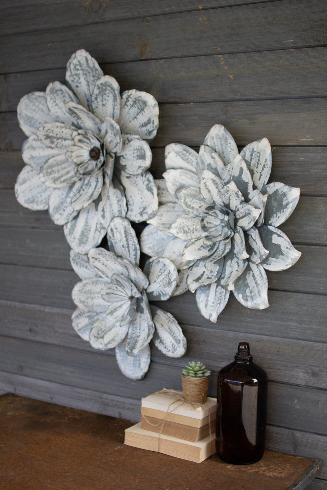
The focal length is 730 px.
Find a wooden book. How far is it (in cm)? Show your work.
Pixel: (169, 444)
Edges: (125, 436), (213, 453)
Apparent size = √((213 - 125)² + (453 - 436)²) = 90 px
Physical size ≈ 20.2 cm
Depth = focal length × physical size / apparent size = 730 × 20.2 / 90 = 163.8 cm
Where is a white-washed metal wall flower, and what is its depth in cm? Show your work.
Pixel: (87, 152)
Edges: (83, 49), (88, 249)
Apparent size = √((88 - 83)² + (249 - 49)²) = 200 px
Physical size ≈ 49.5 cm
Depth = focal length × physical size / apparent size = 730 × 49.5 / 200 = 180.7 cm
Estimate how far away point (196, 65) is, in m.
1.716
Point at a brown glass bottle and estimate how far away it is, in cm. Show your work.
Pixel: (241, 409)
Edges: (239, 463), (243, 342)
Apparent size = √((243 - 239)² + (463 - 342)²) = 121 px
Physical size ≈ 26.6 cm
Depth = focal length × physical size / apparent size = 730 × 26.6 / 121 = 160.5 cm
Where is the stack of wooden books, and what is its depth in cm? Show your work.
Pixel: (175, 426)
Edges: (127, 428), (214, 430)
Apparent size = √((214 - 127)² + (430 - 428)²) = 87 px
Physical size ≈ 19.7 cm
Depth = focal length × physical size / apparent size = 730 × 19.7 / 87 = 165.3 cm
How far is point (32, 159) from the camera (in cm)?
188.1
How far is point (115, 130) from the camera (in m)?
1.727
